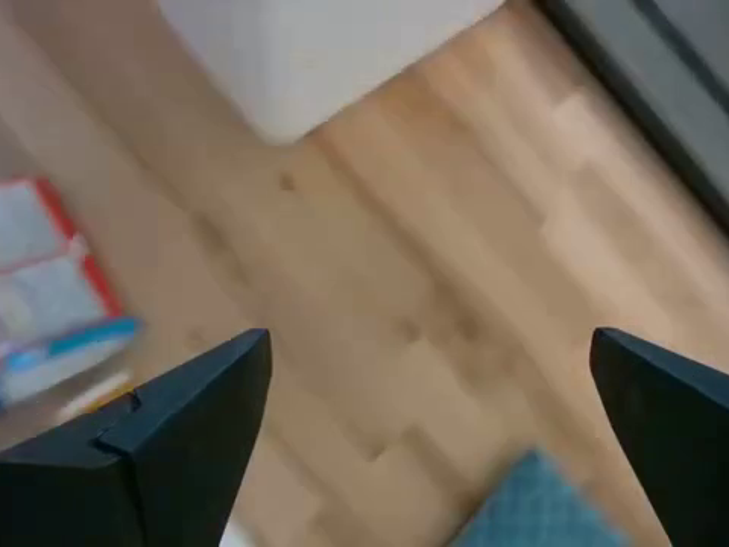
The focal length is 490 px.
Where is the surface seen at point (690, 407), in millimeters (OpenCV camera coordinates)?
(52, 21, 74)

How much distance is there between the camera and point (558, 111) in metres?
0.422

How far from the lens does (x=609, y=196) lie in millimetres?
417

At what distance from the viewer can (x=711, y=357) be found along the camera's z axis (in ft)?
1.334

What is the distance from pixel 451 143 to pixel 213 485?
0.366 meters

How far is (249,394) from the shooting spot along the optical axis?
9.3cm

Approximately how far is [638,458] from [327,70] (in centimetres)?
26.9

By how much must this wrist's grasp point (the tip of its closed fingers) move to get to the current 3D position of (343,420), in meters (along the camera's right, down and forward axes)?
(-0.032, 0.088, 0.251)

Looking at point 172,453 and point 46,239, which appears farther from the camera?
point 46,239

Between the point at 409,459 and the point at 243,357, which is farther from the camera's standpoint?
the point at 409,459

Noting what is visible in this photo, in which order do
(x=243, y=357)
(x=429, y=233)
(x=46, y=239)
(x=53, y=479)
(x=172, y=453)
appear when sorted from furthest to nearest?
(x=429, y=233) → (x=46, y=239) → (x=243, y=357) → (x=172, y=453) → (x=53, y=479)

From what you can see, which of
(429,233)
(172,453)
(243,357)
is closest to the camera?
(172,453)

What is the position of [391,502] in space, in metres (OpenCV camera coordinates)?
(0.020, 0.165, 0.354)

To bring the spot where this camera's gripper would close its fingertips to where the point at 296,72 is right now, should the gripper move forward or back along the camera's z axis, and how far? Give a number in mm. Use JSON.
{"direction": "forward", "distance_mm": 165}

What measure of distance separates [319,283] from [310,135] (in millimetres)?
116

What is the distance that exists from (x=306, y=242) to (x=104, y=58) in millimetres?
201

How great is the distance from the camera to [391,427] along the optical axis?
1.189ft

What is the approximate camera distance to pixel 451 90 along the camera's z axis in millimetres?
411

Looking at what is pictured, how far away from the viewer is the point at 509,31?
0.427m

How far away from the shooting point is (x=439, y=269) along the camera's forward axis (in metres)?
0.386

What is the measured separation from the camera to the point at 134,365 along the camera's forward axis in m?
0.347

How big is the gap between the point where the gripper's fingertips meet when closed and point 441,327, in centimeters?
27.5

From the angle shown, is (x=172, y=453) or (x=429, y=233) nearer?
(x=172, y=453)

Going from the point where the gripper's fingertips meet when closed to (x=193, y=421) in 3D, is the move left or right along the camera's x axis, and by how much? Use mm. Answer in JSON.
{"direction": "left", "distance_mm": 43}

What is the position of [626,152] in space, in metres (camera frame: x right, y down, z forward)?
(0.236, -0.108, 0.426)

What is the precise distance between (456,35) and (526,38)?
0.066m

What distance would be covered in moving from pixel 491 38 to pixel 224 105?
0.234m
